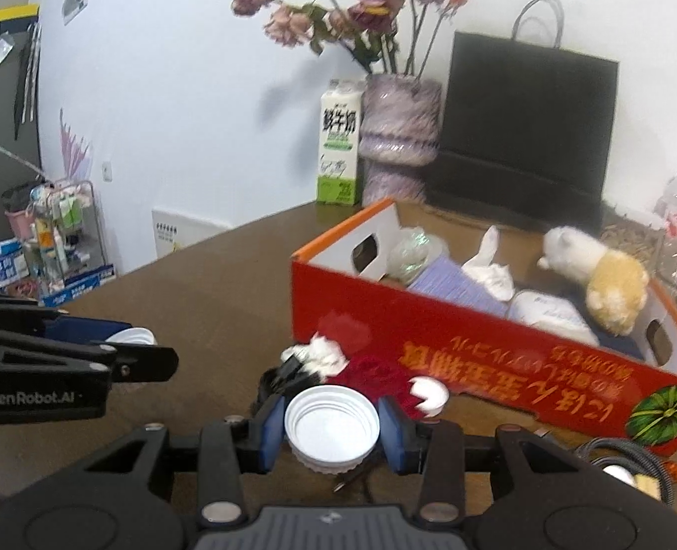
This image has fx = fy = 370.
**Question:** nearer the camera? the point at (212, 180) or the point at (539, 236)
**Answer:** the point at (539, 236)

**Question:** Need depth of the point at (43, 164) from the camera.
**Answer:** approx. 72.5 in

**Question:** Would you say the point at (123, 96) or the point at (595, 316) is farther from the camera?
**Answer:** the point at (123, 96)

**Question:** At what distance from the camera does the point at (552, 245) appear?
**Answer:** approx. 13.0 in

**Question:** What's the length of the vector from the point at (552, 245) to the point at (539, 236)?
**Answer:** approx. 2.0 in

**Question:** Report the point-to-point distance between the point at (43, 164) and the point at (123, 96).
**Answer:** approx. 54.9 in

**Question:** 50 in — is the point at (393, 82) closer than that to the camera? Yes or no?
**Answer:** yes

